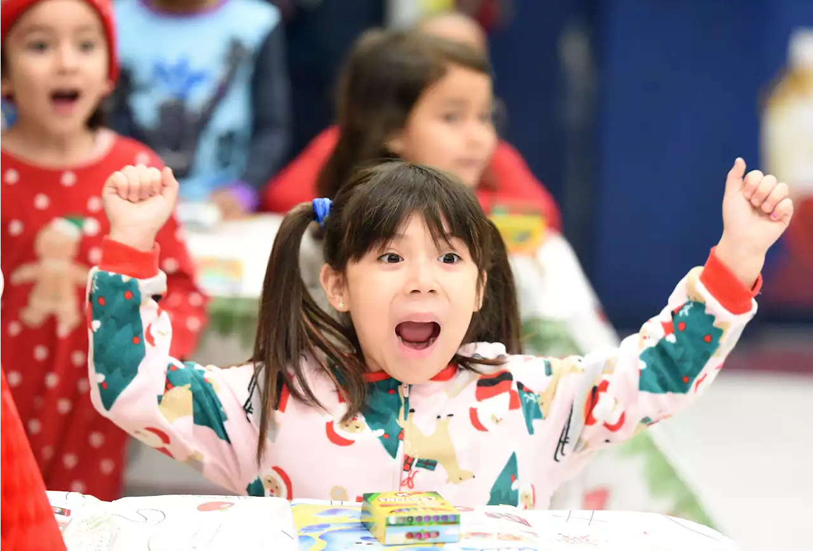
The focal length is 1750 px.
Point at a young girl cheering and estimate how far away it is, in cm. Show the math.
Location: (405, 350)
Endpoints: (93, 359), (742, 330)
Span in the image = sqrt((742 - 93)**2 + (359 - 330)**2) = 650 px
Real span ~ 59.5 cm
Distance = focal length * real span / span in the image = 1750 * 59.5 / 650 = 160.2 cm
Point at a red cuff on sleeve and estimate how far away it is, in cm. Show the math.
Location: (728, 286)
Endpoints: (705, 266), (751, 307)
Span in the image = sqrt((751 - 705)**2 + (307 - 266)**2) = 62 px
Real span ~ 5.6 cm
Distance = focal length * real span / span in the image = 1750 * 5.6 / 62 = 158.1 cm
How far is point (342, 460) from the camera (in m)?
1.593
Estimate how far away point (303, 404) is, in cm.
161.0
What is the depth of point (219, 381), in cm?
161.8
